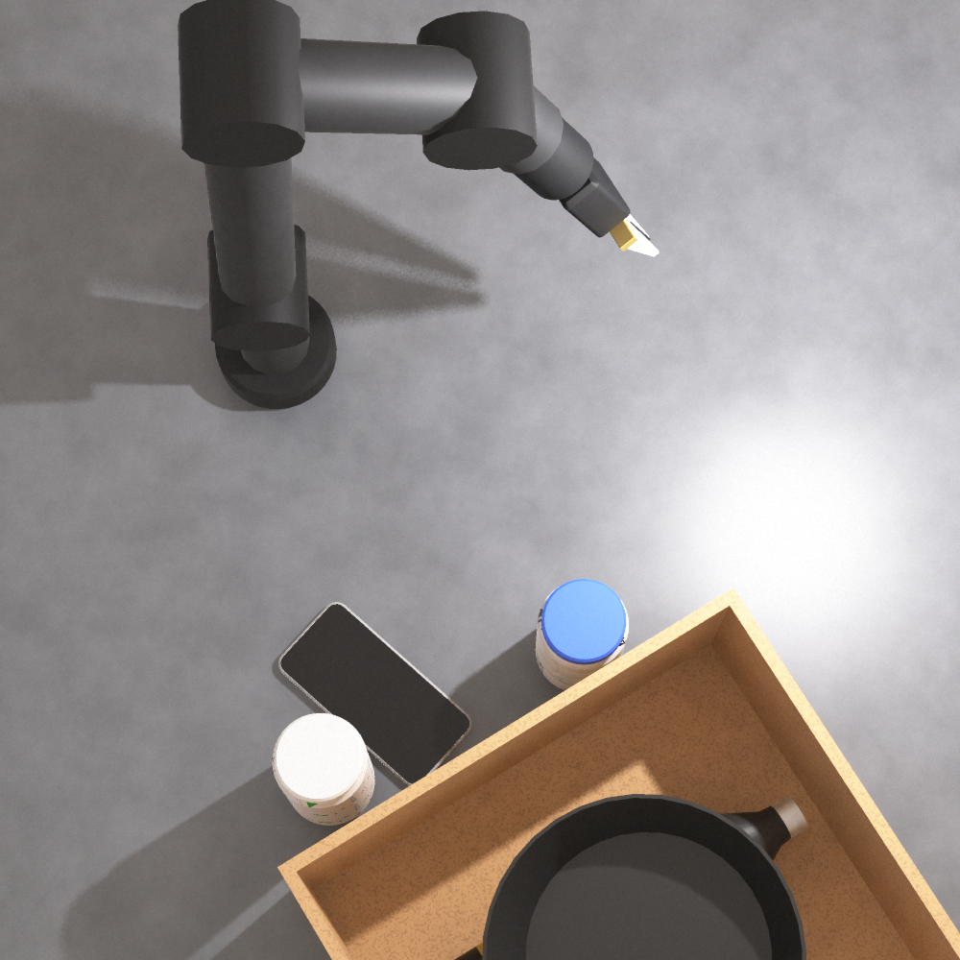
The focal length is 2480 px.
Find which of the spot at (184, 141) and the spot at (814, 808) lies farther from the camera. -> The more distant is the spot at (814, 808).
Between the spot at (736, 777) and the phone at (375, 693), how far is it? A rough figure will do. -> I get 0.3 m.
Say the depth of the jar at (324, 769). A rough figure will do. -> Roughly 1.9 m from the viewpoint.
